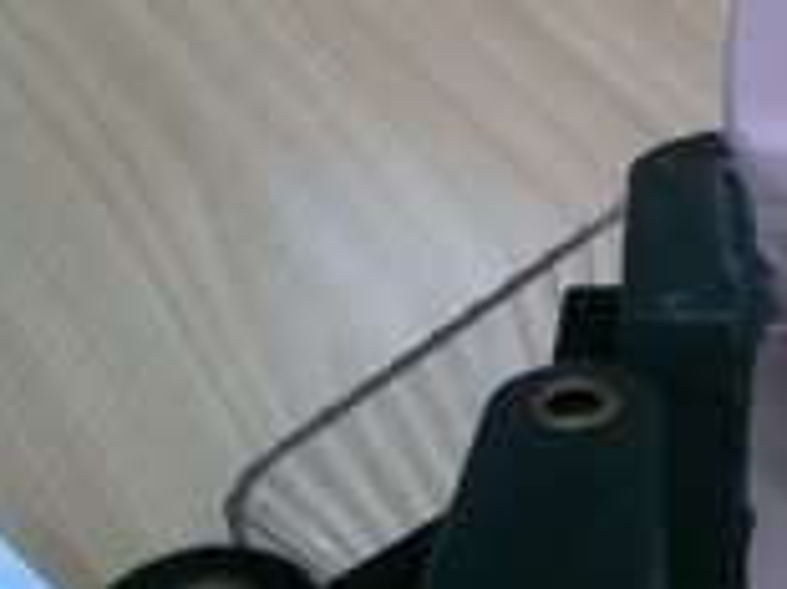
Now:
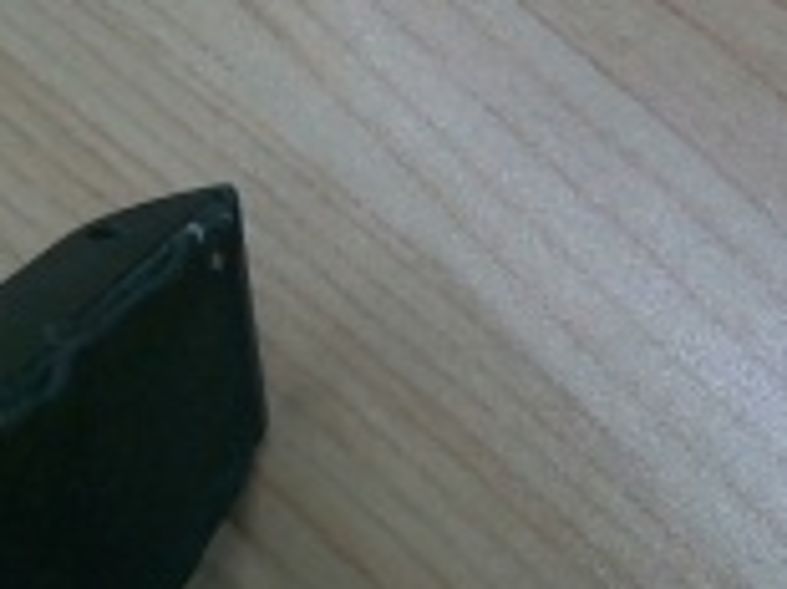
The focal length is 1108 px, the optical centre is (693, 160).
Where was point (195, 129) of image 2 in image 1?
out of view
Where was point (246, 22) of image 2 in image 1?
out of view
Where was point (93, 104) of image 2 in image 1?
out of view
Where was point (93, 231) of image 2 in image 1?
on the gripper
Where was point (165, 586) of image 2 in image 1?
on the gripper
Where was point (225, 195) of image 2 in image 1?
on the gripper
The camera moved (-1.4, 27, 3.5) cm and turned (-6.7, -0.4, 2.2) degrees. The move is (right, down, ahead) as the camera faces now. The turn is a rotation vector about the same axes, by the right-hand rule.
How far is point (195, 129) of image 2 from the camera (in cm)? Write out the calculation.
In image 1: out of view, so can't triangulate
Depth ~ 11.1 cm
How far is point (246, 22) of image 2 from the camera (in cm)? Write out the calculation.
In image 1: out of view, so can't triangulate
Depth ~ 11.7 cm
